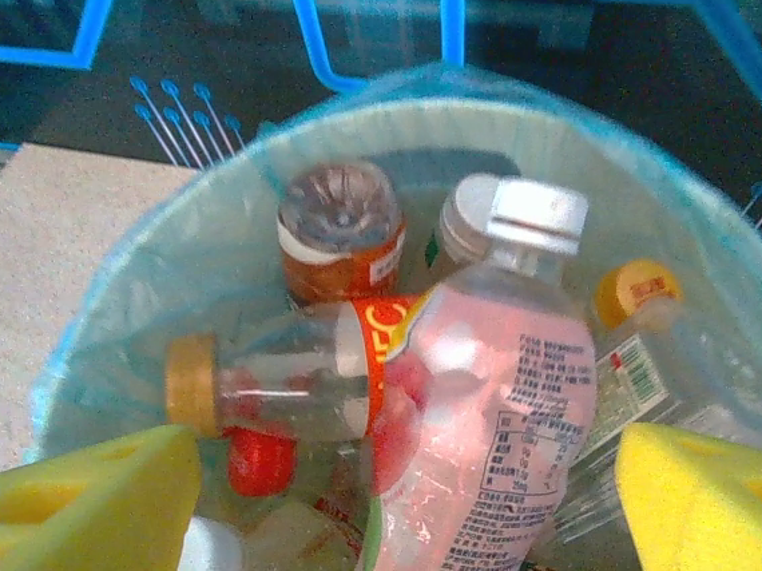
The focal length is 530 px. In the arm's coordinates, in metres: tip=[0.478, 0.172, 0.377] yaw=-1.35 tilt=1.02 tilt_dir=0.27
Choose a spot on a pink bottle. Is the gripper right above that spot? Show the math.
Pink bottle: at (491, 425)
Spot straight below the gripper: (425, 498)
Error right in the image: about 0.020 m
Error up in the image: about 0.016 m
Image right, in the arm's axes = (cos(yaw), sin(yaw)) = (cos(-1.35), sin(-1.35)) = (0.219, -0.976)
Image up, in the arm's axes = (-sin(yaw), cos(yaw)) = (0.976, 0.219)
Move = error right * image right + error up * image up = 0.020 * (0.219, -0.976) + 0.016 * (0.976, 0.219) = (0.020, -0.016) m
Target = tip + move = (0.478, 0.172) + (0.020, -0.016) = (0.498, 0.156) m
Length of the move = sqrt(0.020^2 + (-0.016)^2) = 0.026 m
Lined up (within 0.02 m)? 0.026 >= 0.02, so no
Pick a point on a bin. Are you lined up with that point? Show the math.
Bin: at (145, 277)
Spot straight below the gripper: (425, 498)
Error right in the image: about -0.109 m
Error up in the image: about 0.083 m
Image right, in the arm's axes = (cos(yaw), sin(yaw)) = (cos(-1.35), sin(-1.35)) = (0.219, -0.976)
Image up, in the arm's axes = (-sin(yaw), cos(yaw)) = (0.976, 0.219)
Move = error right * image right + error up * image up = -0.109 * (0.219, -0.976) + 0.083 * (0.976, 0.219) = (0.057, 0.125) m
Target = tip + move = (0.478, 0.172) + (0.057, 0.125) = (0.535, 0.297) m
Length of the move = sqrt(0.057^2 + 0.125^2) = 0.137 m
Lined up (within 0.02 m)? 0.137 >= 0.02, so no
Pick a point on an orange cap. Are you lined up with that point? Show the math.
Orange cap: at (191, 384)
Spot straight below the gripper: (425, 498)
Error right in the image: about -0.085 m
Error up in the image: about 0.042 m
Image right, in the arm's axes = (cos(yaw), sin(yaw)) = (cos(-1.35), sin(-1.35)) = (0.219, -0.976)
Image up, in the arm's axes = (-sin(yaw), cos(yaw)) = (0.976, 0.219)
Move = error right * image right + error up * image up = -0.085 * (0.219, -0.976) + 0.042 * (0.976, 0.219) = (0.022, 0.092) m
Target = tip + move = (0.478, 0.172) + (0.022, 0.092) = (0.500, 0.264) m
Length of the move = sqrt(0.022^2 + 0.092^2) = 0.095 m
Lined up (within 0.02 m)? 0.095 >= 0.02, so no
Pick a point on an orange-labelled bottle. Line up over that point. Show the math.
Orange-labelled bottle: at (341, 244)
Spot straight below the gripper: (425, 498)
Error right in the image: about -0.032 m
Error up in the image: about 0.099 m
Image right, in the arm's axes = (cos(yaw), sin(yaw)) = (cos(-1.35), sin(-1.35)) = (0.219, -0.976)
Image up, in the arm's axes = (-sin(yaw), cos(yaw)) = (0.976, 0.219)
Move = error right * image right + error up * image up = -0.032 * (0.219, -0.976) + 0.099 * (0.976, 0.219) = (0.090, 0.053) m
Target = tip + move = (0.478, 0.172) + (0.090, 0.053) = (0.568, 0.225) m
Length of the move = sqrt(0.090^2 + 0.053^2) = 0.104 m
Lined up before moving (within 0.02 m)? 0.104 >= 0.02, so no
